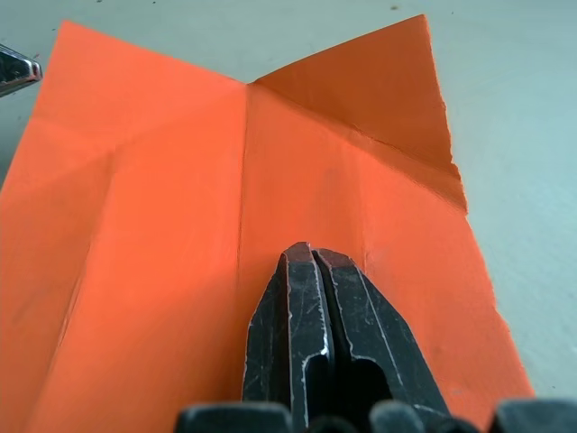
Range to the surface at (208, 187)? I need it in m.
0.125m
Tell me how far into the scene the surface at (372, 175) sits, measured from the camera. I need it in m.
0.118m
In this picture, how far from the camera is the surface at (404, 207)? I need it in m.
0.111m
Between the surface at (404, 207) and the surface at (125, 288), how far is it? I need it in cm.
8.7cm
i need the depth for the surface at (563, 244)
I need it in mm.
101mm
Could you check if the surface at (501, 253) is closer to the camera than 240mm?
yes
